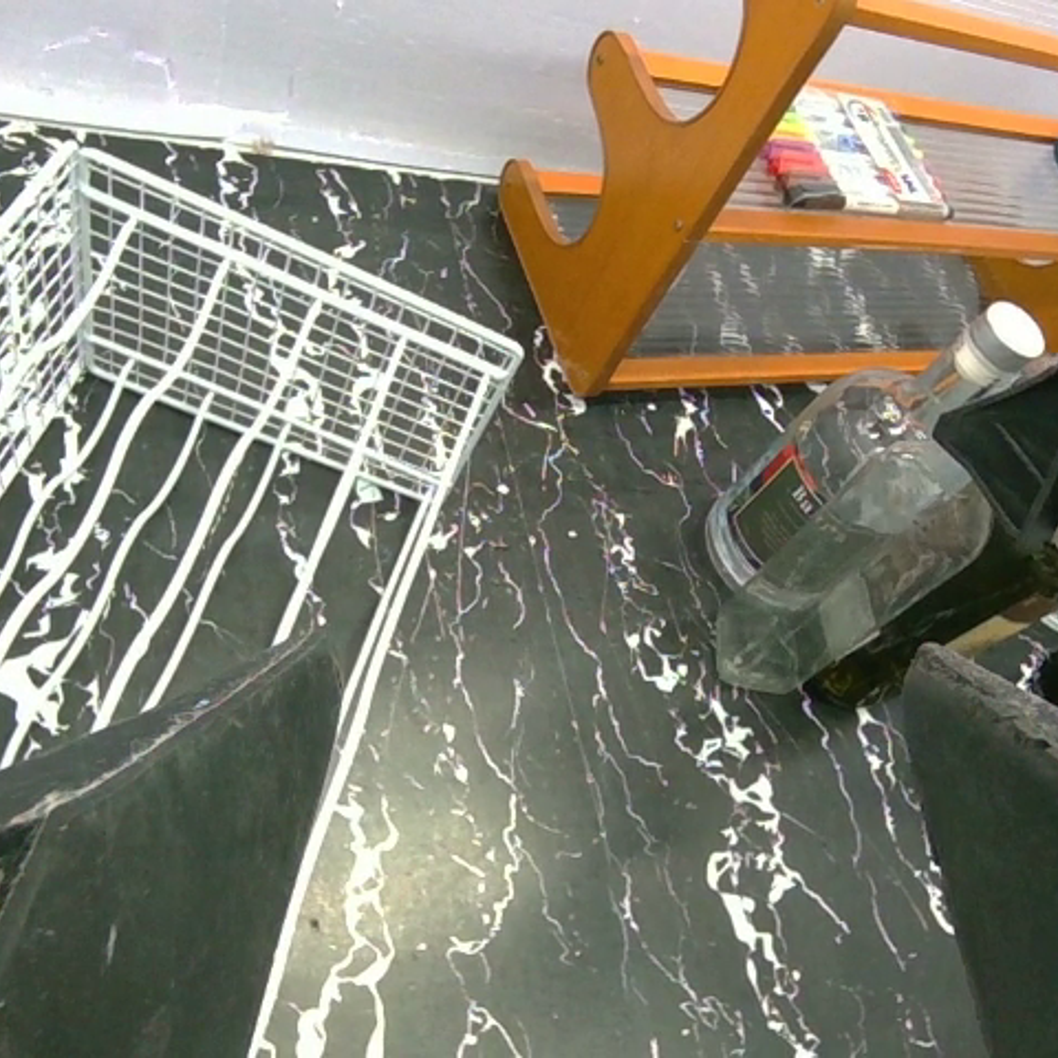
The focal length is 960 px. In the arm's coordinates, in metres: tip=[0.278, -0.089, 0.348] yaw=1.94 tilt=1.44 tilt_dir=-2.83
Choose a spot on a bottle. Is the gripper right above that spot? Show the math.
Bottle: at (849, 523)
Going straight down, the gripper lands at: (286, 950)
Error right in the image ≈ 0.240 m
Error up in the image ≈ 0.217 m
Image right, in the arm's axes = (cos(yaw), sin(yaw)) = (cos(1.94), sin(1.94)) = (-0.361, 0.933)
Image up, in the arm's axes = (-sin(yaw), cos(yaw)) = (-0.933, -0.361)
Move = error right · image right + error up · image up = 0.240 · (-0.361, 0.933) + 0.217 · (-0.933, -0.361) = (-0.289, 0.146) m
New position = tip + move = (0.278, -0.089) + (-0.289, 0.146) = (-0.011, 0.057) m
Length of the move = √((-0.289)² + 0.146²) = 0.324 m
Lined up (within 0.02 m)? 0.324 ≥ 0.02, so no
